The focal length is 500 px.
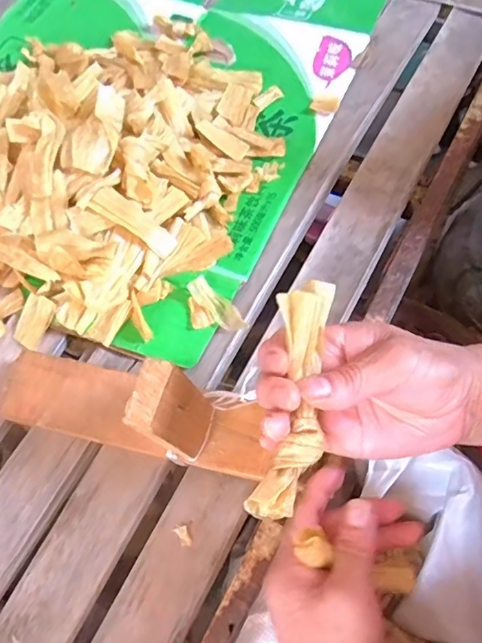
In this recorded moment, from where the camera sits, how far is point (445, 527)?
1.445 ft

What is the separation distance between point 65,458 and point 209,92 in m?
0.399

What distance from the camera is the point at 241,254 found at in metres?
0.475

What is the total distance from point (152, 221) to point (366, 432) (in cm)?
28.3

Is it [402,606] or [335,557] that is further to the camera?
[402,606]

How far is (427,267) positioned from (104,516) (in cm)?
62.7

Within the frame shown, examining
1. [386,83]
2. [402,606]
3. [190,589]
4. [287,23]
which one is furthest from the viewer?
[287,23]

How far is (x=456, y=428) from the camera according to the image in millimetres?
266

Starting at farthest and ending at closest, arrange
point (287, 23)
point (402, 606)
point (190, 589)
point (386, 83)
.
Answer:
1. point (287, 23)
2. point (386, 83)
3. point (402, 606)
4. point (190, 589)

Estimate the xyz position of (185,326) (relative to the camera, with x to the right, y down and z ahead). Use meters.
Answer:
(-0.046, 0.007, 0.447)

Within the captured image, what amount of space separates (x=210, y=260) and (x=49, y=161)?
15.6cm

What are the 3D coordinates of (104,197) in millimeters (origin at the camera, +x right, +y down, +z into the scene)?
(-113, -101, 464)

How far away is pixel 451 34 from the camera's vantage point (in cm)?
60.7

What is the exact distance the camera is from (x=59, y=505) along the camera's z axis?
39.6 cm

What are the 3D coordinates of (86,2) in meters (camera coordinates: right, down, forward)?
(-0.176, -0.369, 0.687)

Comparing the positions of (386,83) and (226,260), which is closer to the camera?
(226,260)

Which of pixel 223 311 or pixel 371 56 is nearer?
pixel 223 311

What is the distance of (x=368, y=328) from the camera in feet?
0.898

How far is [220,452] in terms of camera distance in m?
0.373

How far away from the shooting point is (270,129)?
1.809 feet

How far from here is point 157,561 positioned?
36.1 centimetres

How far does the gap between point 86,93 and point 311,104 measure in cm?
22.0

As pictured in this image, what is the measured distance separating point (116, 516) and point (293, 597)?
18.4 cm
